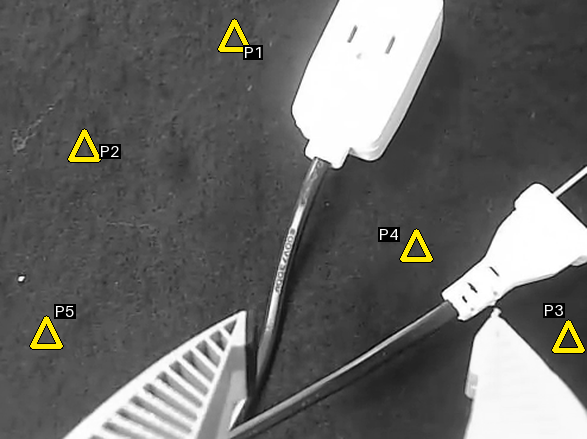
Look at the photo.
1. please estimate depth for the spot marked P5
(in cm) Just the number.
17.9
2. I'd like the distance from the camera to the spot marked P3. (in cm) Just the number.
14.8
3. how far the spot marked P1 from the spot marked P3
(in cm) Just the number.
14.1
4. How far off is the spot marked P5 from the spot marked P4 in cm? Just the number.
12.4
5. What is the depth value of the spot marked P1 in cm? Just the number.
18.9
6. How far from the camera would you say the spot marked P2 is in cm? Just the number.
19.2
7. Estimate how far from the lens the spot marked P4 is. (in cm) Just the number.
16.1
